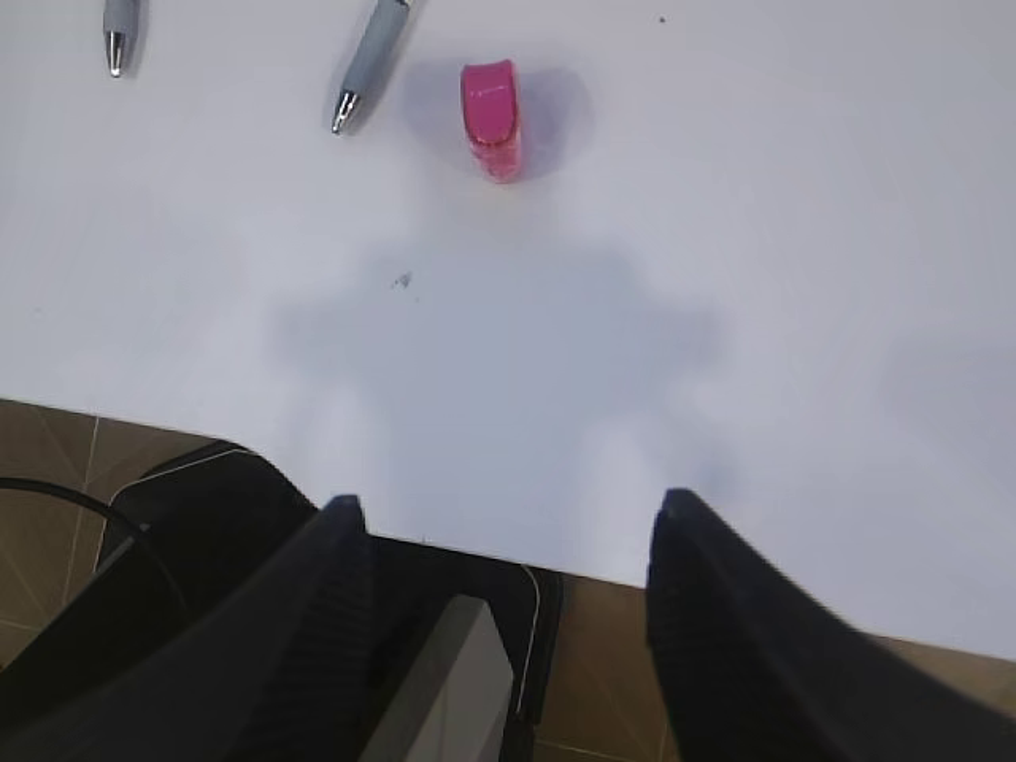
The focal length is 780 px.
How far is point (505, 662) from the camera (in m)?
0.92
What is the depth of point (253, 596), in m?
0.09
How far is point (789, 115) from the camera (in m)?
0.29
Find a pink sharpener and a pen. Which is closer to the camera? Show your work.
Pink sharpener: pixel (492, 115), depth ≈ 26.3 cm
Pen: pixel (357, 86), depth ≈ 29.7 cm
Comparison: 26.3 < 29.7
Closer to the camera: pink sharpener
